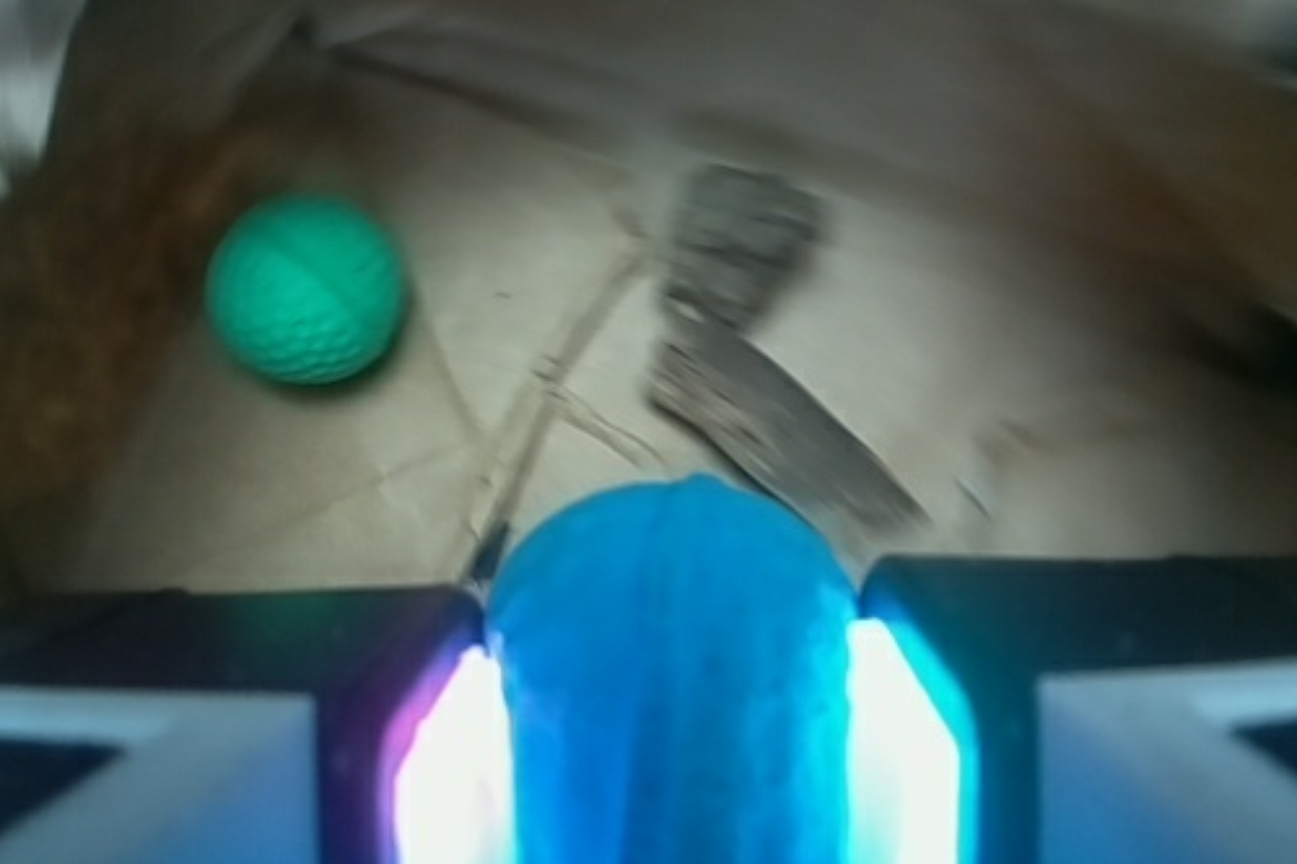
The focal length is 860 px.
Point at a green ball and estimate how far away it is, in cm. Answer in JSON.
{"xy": [307, 286], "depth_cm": 16.8}
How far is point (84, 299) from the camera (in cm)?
18.5
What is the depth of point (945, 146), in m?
0.19
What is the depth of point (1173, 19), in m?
0.12
